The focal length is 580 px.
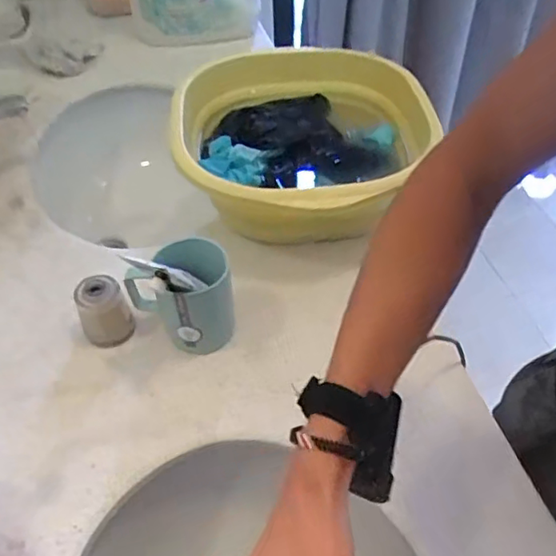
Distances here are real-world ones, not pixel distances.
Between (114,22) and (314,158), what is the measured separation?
67.2 centimetres

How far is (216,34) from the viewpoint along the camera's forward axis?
3.775 feet

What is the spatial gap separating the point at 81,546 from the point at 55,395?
6.43 inches

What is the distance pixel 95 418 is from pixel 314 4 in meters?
1.110

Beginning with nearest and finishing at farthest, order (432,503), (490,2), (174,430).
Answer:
(432,503)
(174,430)
(490,2)

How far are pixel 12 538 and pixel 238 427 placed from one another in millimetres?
219

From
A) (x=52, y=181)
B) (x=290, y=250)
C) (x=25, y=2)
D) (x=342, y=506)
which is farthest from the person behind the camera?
(x=25, y=2)

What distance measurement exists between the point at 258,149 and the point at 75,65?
1.660 feet

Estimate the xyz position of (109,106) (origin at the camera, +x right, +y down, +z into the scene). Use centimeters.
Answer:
(-28.9, -29.5, 102.2)

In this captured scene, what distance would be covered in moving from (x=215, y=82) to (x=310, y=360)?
42.3cm

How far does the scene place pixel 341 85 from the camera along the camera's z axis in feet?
2.880

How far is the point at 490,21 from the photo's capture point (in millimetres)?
1484

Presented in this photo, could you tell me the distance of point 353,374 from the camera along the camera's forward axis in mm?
392

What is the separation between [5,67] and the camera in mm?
1076

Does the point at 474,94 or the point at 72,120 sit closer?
the point at 72,120

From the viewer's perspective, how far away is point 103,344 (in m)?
0.643

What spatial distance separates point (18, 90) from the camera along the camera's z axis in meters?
1.120

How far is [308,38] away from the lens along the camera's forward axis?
139.2 centimetres

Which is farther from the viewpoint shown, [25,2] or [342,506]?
[25,2]

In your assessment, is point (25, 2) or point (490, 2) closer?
point (25, 2)

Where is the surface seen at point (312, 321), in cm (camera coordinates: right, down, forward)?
(4.0, 5.0, 67.2)

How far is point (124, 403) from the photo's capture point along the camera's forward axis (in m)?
0.611

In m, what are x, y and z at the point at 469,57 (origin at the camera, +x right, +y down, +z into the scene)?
(0.495, -0.571, 1.495)
